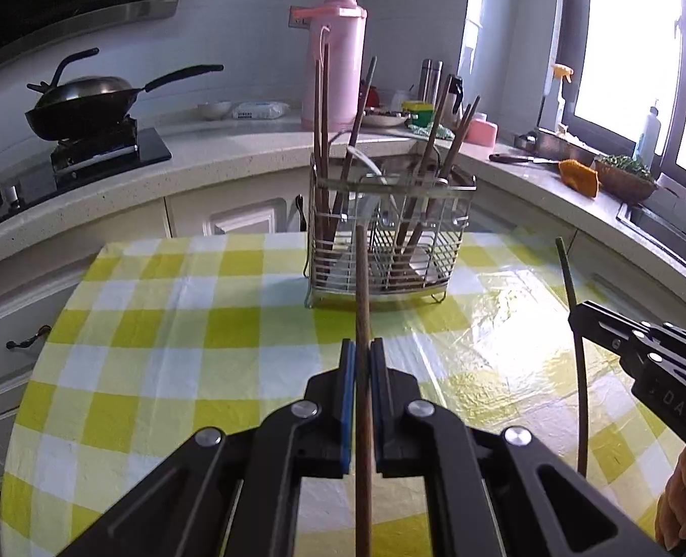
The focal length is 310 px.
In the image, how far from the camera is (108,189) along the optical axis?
35.4 centimetres

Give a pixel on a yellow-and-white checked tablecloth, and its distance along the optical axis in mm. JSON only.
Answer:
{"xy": [187, 344], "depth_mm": 278}

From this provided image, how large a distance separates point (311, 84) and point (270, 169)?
0.264 m

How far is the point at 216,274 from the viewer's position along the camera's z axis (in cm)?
36.8

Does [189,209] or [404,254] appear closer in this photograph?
[404,254]

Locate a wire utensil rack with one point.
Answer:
(389, 238)

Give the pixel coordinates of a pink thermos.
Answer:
(333,56)

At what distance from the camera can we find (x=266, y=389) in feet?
0.817

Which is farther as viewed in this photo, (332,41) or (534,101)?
(534,101)

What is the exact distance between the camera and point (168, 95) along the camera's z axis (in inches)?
29.99

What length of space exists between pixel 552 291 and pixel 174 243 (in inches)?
22.46

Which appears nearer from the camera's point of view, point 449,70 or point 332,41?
point 332,41

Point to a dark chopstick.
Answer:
(568,279)

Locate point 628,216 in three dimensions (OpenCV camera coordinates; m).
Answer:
(0.634, -0.138, 0.468)

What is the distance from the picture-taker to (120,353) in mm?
253

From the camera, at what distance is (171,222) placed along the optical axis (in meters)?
0.477

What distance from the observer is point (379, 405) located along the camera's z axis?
83mm

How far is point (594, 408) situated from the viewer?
228 mm

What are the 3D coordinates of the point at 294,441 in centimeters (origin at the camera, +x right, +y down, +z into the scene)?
(-1.3, 4.1, 7.1)

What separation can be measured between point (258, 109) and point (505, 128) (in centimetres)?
91.0

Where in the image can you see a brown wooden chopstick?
(362, 293)

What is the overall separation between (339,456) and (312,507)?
154mm
